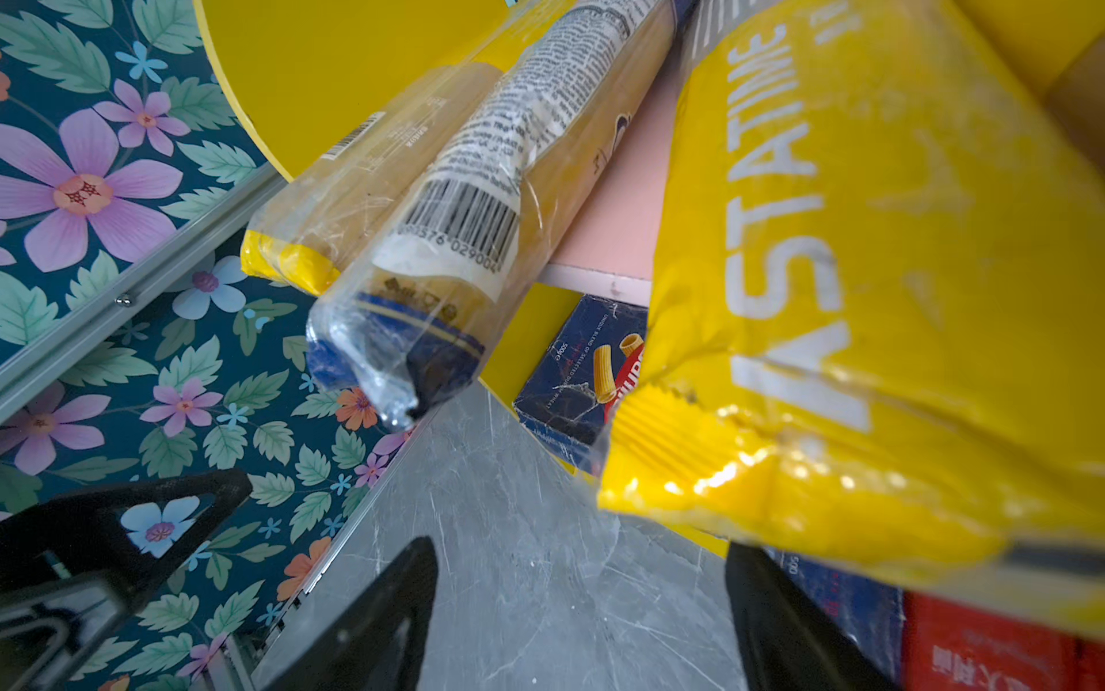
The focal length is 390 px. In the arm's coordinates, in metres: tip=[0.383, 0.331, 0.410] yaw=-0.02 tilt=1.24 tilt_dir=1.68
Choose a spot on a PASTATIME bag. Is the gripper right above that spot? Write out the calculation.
PASTATIME bag: at (867, 300)
Where the gripper would land: (717, 673)
Gap right in the image ~ 0.060 m
Gap up in the image ~ 0.009 m
Image right, in the arm's axes = (cos(yaw), sin(yaw)) = (cos(-0.02), sin(-0.02)) = (1.000, -0.020)
Image up, in the arm's axes = (-sin(yaw), cos(yaw)) = (0.020, 1.000)
Move = gap right * image right + gap up * image up = 0.060 * (1.000, -0.020) + 0.009 * (0.020, 1.000) = (0.060, 0.008) m
New position = tip + move = (0.383, 0.331) + (0.060, 0.008) = (0.443, 0.339) m
Length of the move = sqrt(0.060**2 + 0.008**2) = 0.061 m
Lined up (within 0.02 m)? 0.061 >= 0.02, so no
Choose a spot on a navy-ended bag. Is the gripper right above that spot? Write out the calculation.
Navy-ended bag: at (419, 311)
Where the gripper would land: (717, 673)
Gap right in the image ~ -0.025 m
Gap up in the image ~ 0.043 m
Image right, in the arm's axes = (cos(yaw), sin(yaw)) = (cos(-0.02), sin(-0.02)) = (1.000, -0.020)
Image up, in the arm's axes = (-sin(yaw), cos(yaw)) = (0.020, 1.000)
Move = gap right * image right + gap up * image up = -0.025 * (1.000, -0.020) + 0.043 * (0.020, 1.000) = (-0.024, 0.043) m
New position = tip + move = (0.383, 0.331) + (-0.024, 0.043) = (0.359, 0.374) m
Length of the move = sqrt((-0.024)**2 + 0.043**2) = 0.049 m
Lined up (within 0.02 m)? 0.049 >= 0.02, so no
